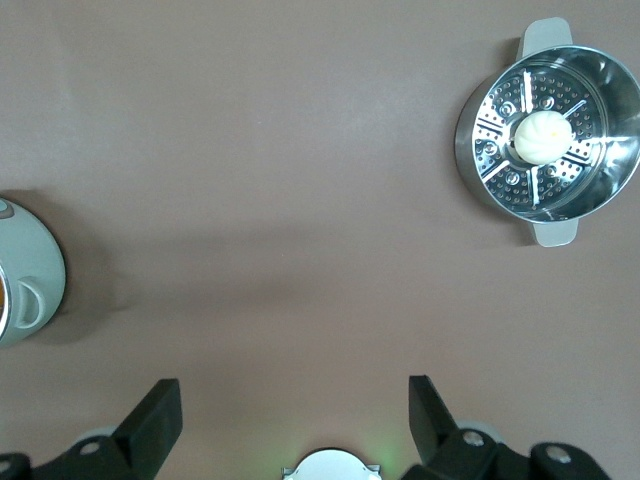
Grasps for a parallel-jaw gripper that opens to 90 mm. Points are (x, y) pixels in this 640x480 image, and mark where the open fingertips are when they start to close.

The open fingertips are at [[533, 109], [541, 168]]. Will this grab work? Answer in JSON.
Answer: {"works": true}

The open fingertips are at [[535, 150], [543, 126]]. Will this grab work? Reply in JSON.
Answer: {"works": false, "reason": "too_narrow"}

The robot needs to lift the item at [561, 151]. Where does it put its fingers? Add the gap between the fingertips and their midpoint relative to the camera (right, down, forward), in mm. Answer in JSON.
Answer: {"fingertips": [[539, 107], [540, 168]], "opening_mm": 90, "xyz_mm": [327, -155, 578]}

